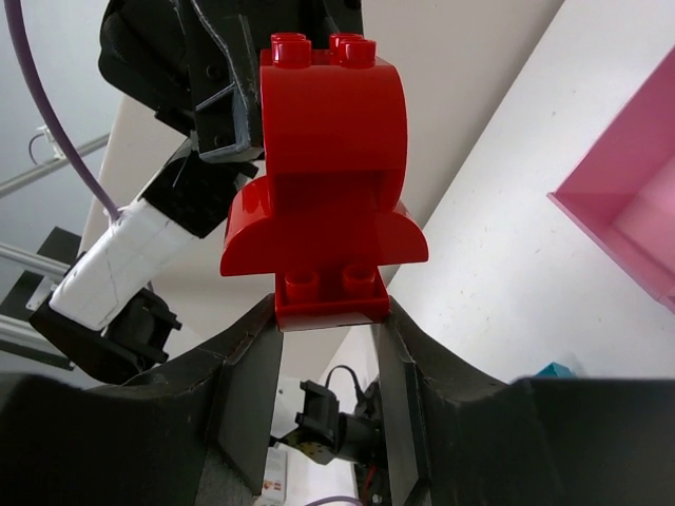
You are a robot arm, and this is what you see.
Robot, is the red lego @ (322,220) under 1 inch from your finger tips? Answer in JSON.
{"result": false}
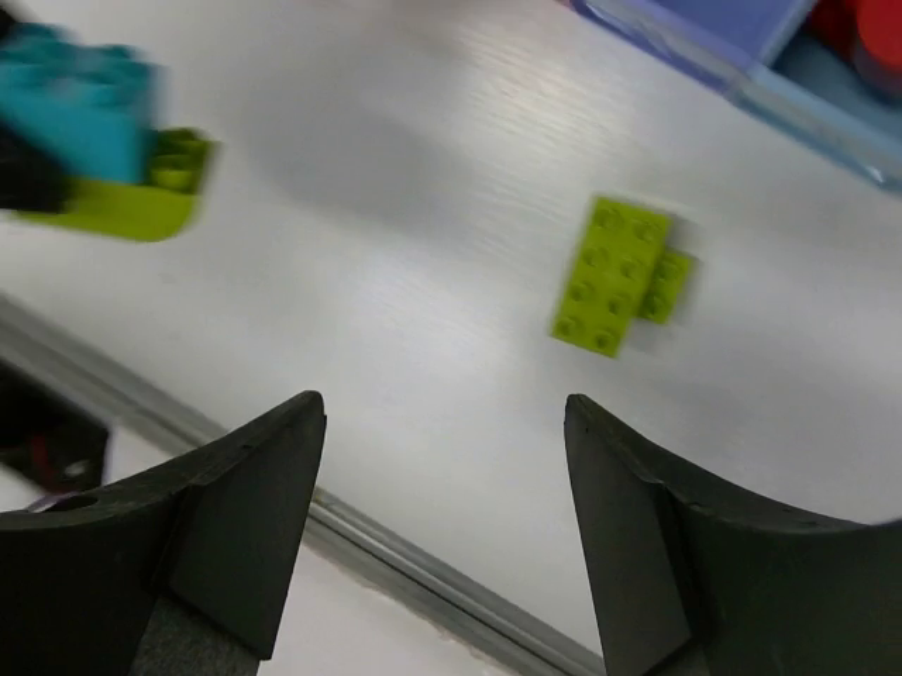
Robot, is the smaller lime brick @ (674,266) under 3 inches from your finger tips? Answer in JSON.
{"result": false}
